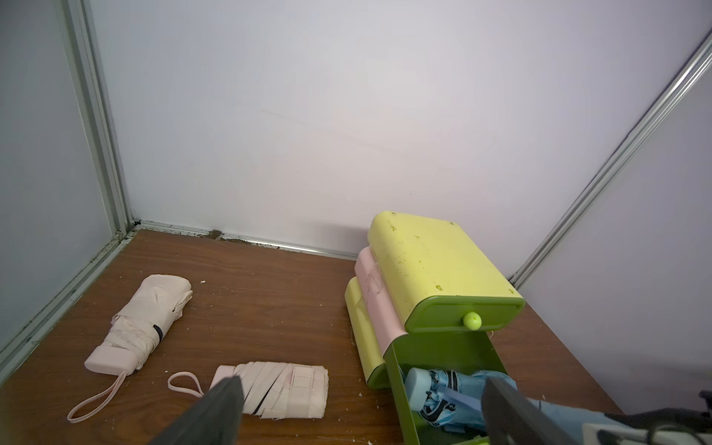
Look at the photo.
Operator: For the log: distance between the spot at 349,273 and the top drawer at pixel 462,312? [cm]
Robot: 34.7 centimeters
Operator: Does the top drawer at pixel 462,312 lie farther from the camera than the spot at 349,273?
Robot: no
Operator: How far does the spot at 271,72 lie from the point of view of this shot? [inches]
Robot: 18.5 inches
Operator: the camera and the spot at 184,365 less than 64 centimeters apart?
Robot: yes
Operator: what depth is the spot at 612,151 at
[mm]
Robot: 677 millimeters
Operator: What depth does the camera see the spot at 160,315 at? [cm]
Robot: 37.1 centimeters
